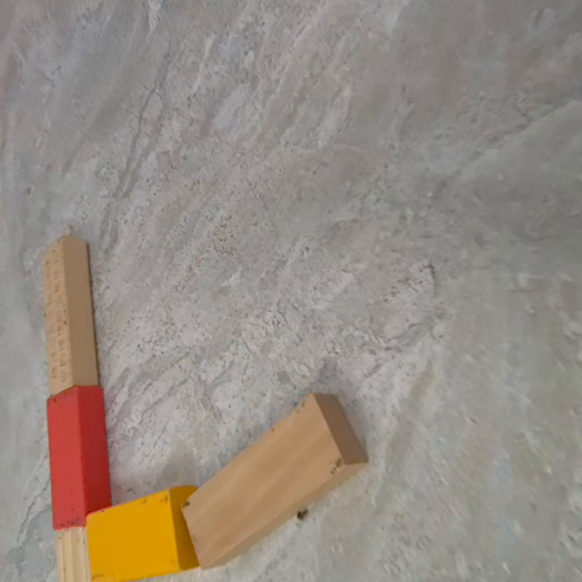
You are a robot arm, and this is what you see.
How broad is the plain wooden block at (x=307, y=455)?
2.7cm
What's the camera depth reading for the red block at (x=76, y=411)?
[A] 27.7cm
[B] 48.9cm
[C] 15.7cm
A
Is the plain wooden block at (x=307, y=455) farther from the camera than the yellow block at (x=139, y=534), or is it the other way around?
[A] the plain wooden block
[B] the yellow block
B
